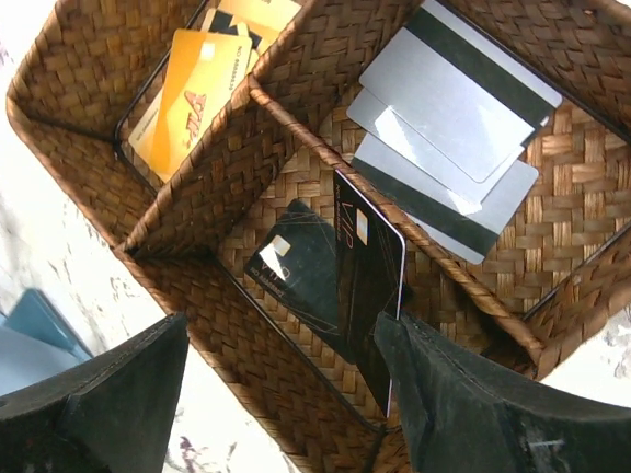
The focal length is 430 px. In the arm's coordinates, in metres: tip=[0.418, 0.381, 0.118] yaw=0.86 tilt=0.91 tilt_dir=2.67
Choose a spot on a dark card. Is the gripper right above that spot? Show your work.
Dark card: at (294, 265)
Spot straight below the gripper: (348, 301)
Offset right in the image ≈ -0.030 m
Offset up in the image ≈ 0.020 m
Image right, in the arm's axes = (cos(yaw), sin(yaw)) = (cos(0.86), sin(0.86)) = (0.652, 0.758)
Image up, in the arm's axes = (-sin(yaw), cos(yaw)) = (-0.758, 0.652)
Move = offset right × image right + offset up × image up = -0.030 × (0.652, 0.758) + 0.020 × (-0.758, 0.652) = (-0.035, -0.010) m
New position = tip + move = (0.418, 0.381) + (-0.035, -0.010) = (0.383, 0.371) m
Distance to move = √((-0.035)² + (-0.010)²) = 0.036 m
Lined up (within 0.02 m)? 0.036 ≥ 0.02, so no
